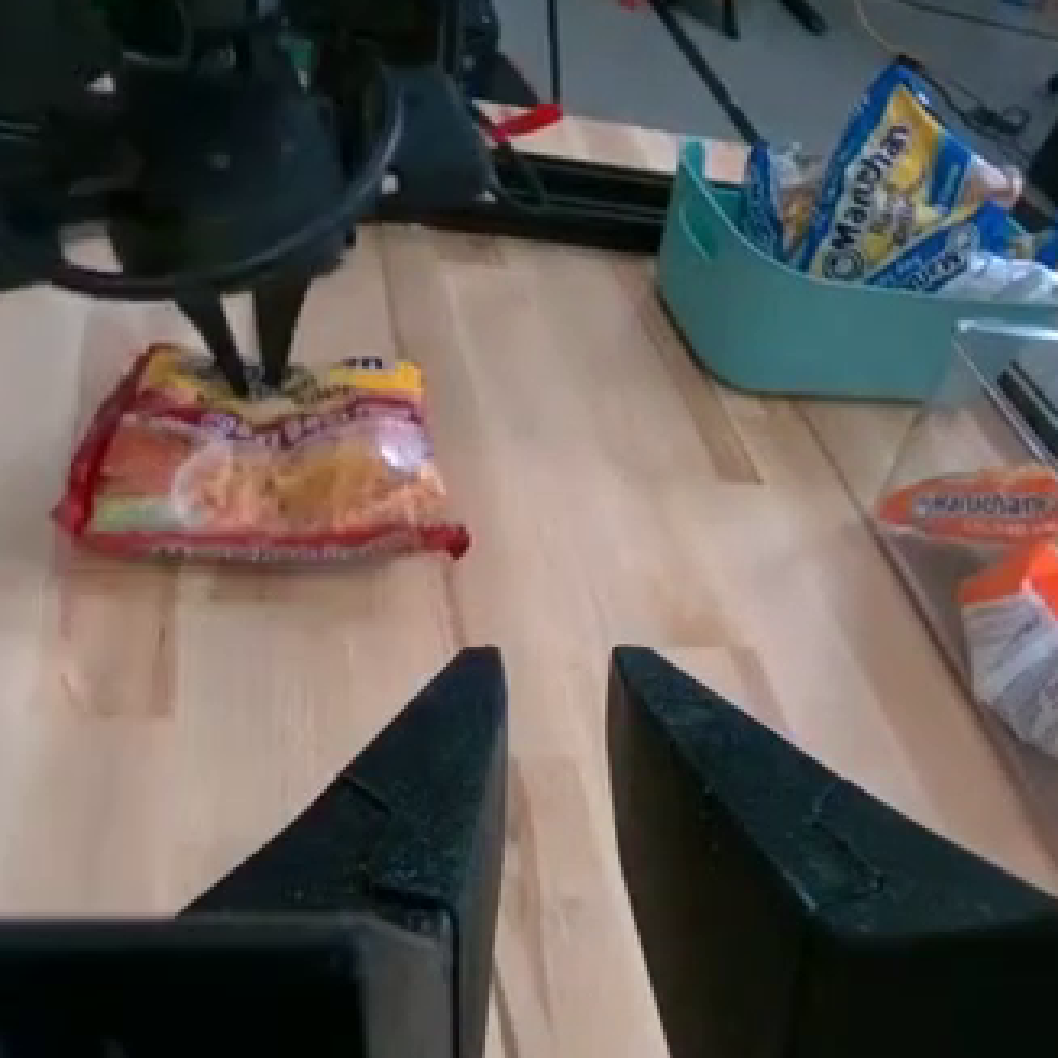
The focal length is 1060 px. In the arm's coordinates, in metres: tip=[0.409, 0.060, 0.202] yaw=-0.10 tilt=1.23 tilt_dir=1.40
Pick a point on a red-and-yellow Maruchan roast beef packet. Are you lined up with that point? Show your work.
Red-and-yellow Maruchan roast beef packet: at (263, 467)
Going straight down, the gripper lands: below the image
Gap right in the image ≈ -0.058 m
Gap up in the image ≈ 0.225 m
Image right, in the arm's axes = (cos(yaw), sin(yaw)) = (cos(-0.10), sin(-0.10)) = (0.995, -0.100)
Image up, in the arm's axes = (-sin(yaw), cos(yaw)) = (0.100, 0.995)
Move = gap right × image right + gap up × image up = -0.058 × (0.995, -0.100) + 0.225 × (0.100, 0.995) = (-0.035, 0.230) m
Goal = tip + move = (0.409, 0.060) + (-0.035, 0.230) = (0.374, 0.290) m
Length of the move = √((-0.035)² + 0.230²) = 0.233 m
Lined up (within 0.02 m)? 0.233 ≥ 0.02, so no
